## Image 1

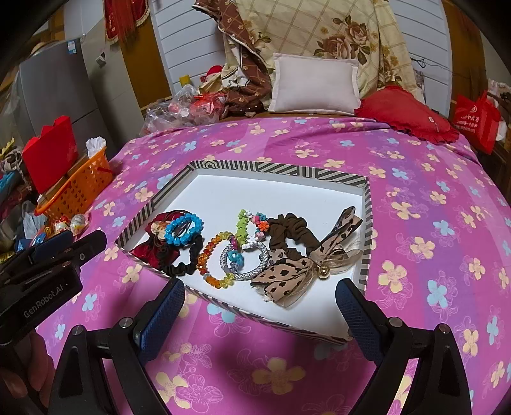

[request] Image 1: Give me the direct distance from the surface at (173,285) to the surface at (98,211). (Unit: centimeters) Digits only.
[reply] 46.6
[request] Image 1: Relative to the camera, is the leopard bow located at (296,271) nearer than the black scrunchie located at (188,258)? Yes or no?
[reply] yes
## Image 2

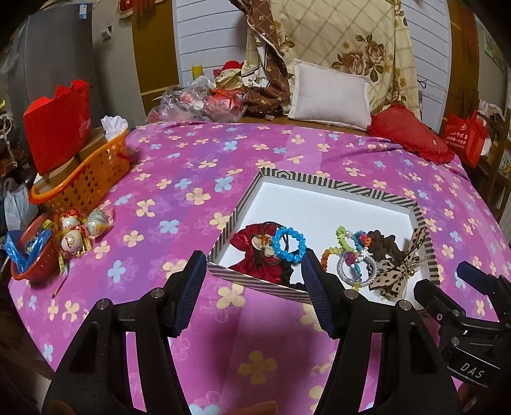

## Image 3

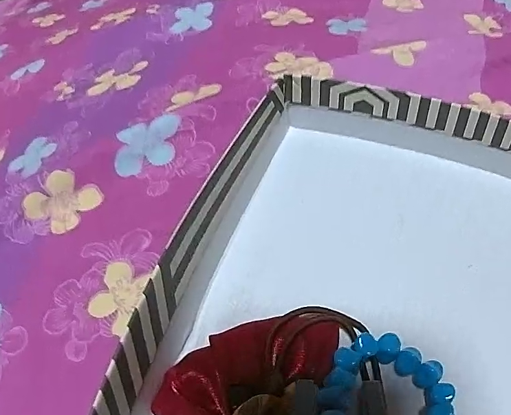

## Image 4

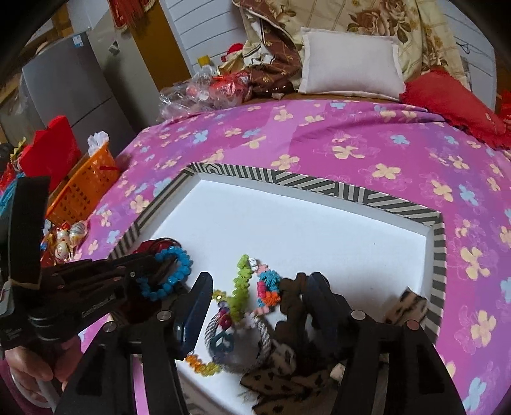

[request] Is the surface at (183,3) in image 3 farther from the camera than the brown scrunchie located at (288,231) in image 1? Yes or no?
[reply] yes
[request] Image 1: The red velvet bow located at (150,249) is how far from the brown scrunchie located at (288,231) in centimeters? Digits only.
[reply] 19.4
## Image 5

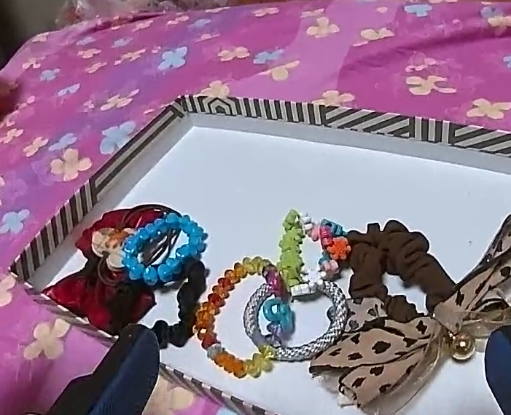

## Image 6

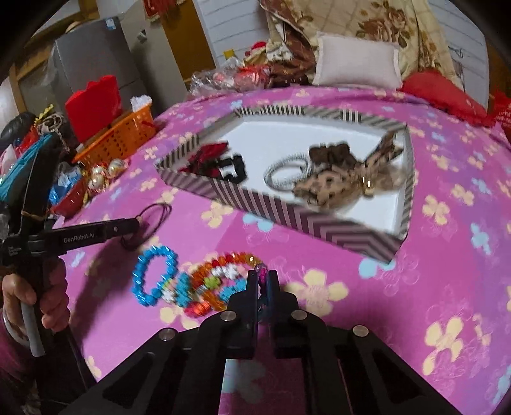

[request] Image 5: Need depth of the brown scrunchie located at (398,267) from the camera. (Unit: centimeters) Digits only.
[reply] 23.4
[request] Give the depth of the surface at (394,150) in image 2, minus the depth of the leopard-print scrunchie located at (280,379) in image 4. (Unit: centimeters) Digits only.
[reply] 44.8
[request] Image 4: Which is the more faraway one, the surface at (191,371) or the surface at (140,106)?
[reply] surface at (140,106)
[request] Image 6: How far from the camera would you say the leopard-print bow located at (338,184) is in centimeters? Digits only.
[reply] 16.8
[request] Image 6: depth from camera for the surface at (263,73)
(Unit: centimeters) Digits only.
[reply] 74.4
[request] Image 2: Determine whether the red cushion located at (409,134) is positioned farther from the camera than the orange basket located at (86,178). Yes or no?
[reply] yes
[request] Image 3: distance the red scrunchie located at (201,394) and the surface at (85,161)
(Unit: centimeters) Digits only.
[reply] 15.2
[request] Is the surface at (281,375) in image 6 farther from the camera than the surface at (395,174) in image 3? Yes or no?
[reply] no
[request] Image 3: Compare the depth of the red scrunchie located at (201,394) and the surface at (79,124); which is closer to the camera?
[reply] red scrunchie located at (201,394)
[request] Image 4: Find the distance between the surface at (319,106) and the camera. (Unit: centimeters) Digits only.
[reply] 37.7
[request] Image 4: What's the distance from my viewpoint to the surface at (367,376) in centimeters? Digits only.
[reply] 4.1
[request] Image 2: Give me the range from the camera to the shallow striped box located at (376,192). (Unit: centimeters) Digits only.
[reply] 32.1
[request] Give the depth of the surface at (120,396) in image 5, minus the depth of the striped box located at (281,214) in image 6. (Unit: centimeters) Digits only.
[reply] -7.6
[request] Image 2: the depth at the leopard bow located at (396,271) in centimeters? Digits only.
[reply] 20.9
